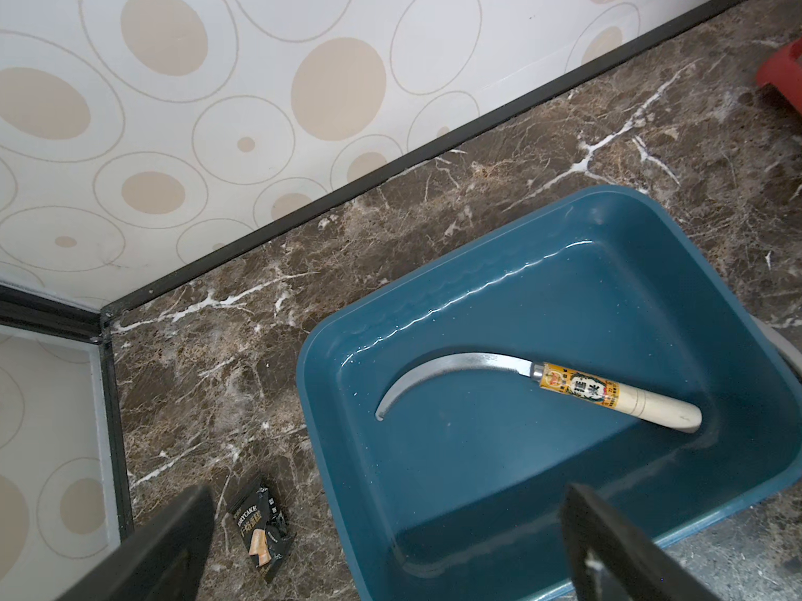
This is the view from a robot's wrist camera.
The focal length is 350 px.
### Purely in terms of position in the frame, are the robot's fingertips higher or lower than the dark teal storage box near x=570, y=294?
In the frame, the robot's fingertips appear lower than the dark teal storage box near x=570, y=294.

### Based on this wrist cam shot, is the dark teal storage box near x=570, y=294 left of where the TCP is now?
No

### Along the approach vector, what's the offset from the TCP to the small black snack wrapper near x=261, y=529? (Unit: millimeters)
Roughly 147 millimeters.

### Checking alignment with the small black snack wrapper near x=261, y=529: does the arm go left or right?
Hmm, left.

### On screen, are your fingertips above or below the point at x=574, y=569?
In the shot, the fingertips are above the point at x=574, y=569.

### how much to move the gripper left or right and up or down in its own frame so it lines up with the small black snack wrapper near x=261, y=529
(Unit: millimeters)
It's 120 millimeters to the left and 244 millimeters down.

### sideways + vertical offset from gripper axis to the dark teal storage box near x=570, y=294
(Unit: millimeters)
Aligning the claw with the dark teal storage box near x=570, y=294 in the gripper's own frame takes 184 millimeters to the right and 66 millimeters down.

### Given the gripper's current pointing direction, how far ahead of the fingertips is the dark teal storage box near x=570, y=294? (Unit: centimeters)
The dark teal storage box near x=570, y=294: 26.0 centimeters.

